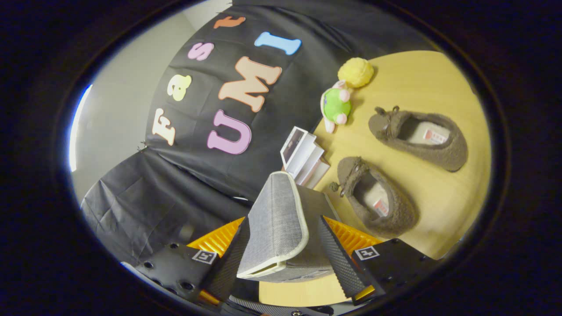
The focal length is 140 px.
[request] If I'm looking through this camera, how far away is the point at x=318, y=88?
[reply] 77.0 centimetres
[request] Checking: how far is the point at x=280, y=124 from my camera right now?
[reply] 89.6 centimetres
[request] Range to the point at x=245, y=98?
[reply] 80.8 centimetres
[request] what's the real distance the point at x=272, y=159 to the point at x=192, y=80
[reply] 92.6 centimetres
